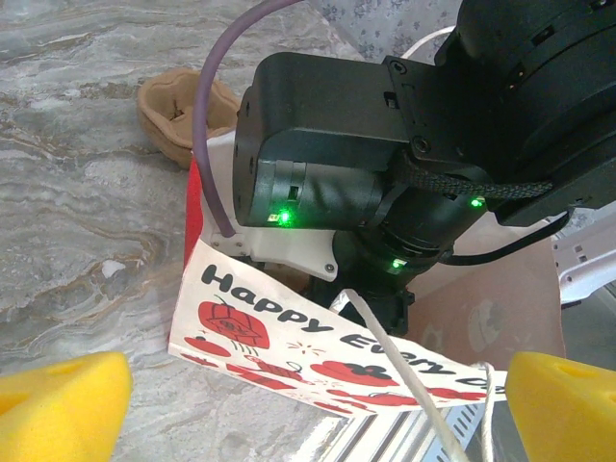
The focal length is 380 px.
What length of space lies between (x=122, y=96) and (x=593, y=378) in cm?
54.7

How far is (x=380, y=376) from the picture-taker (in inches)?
9.78

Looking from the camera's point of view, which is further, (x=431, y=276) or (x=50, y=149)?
(x=50, y=149)

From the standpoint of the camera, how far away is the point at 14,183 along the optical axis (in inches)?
15.27

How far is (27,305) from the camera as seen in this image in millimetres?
346

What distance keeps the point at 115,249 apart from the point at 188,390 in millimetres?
164

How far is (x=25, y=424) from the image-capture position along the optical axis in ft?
0.203

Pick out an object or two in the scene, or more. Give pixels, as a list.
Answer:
- white string handle (393,353)

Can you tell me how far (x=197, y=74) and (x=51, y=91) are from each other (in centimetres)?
17.6

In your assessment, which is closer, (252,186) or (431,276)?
(252,186)

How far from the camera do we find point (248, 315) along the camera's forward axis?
20.3 cm

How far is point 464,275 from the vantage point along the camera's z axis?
336 millimetres

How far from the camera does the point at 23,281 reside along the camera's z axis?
0.353 metres

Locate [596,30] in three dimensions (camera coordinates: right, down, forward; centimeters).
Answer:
(7.8, -5.5, 10.3)

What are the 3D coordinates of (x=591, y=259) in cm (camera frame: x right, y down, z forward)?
(26.7, 2.7, 35.7)

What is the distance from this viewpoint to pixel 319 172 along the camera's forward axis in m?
0.138

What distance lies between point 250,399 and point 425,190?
320 mm

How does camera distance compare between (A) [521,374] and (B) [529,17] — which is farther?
(B) [529,17]
